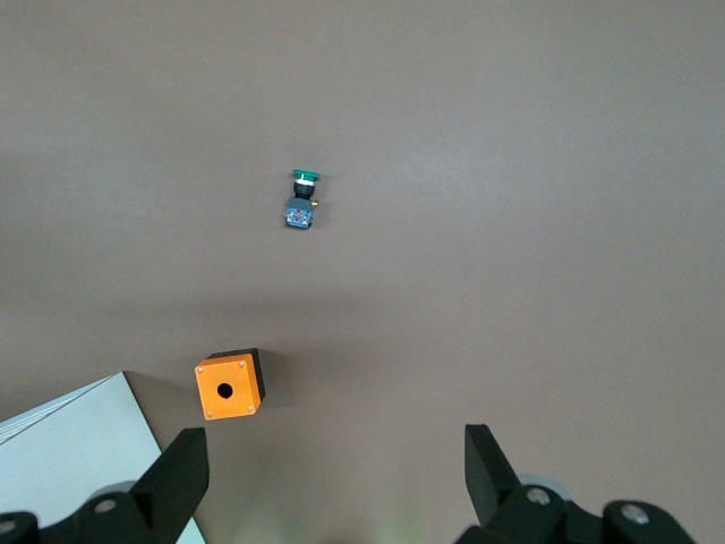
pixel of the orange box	<230, 384>
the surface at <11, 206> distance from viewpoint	0.64m
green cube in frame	no
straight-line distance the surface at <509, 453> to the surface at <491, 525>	0.65m
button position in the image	<301, 198>
